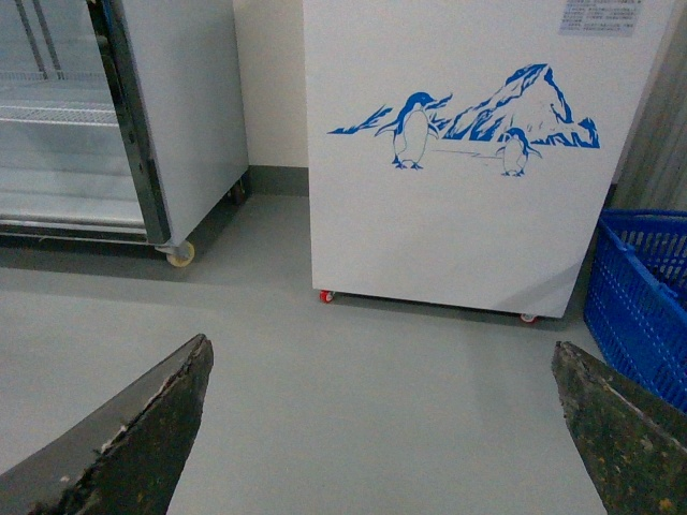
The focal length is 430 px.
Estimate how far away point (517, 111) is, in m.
0.658
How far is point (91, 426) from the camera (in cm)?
6.9
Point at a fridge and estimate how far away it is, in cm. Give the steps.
Location: (470, 120)
Edge pixels: (309, 160), (618, 160)
Size in the image = 618 - 309 = 309 px
Actual size: about 49.8 cm
Distance = focal length * actual size / size in the image = 430 * 49.8 / 309 = 69.3 cm
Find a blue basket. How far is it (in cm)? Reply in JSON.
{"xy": [636, 315], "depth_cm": 70.9}
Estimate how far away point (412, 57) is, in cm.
65.2
